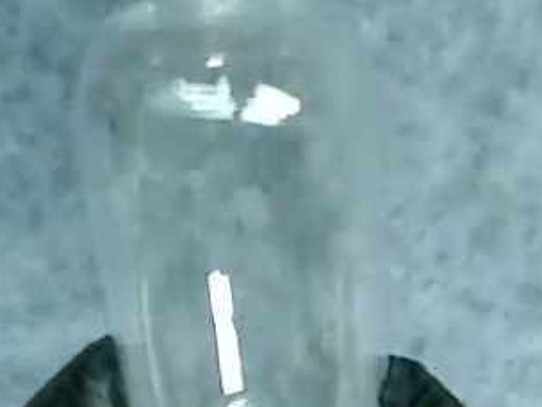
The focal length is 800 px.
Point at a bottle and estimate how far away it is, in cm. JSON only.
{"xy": [216, 136], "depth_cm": 11.8}
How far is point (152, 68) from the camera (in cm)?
11.6
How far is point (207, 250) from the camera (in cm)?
12.4
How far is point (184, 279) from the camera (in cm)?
12.6
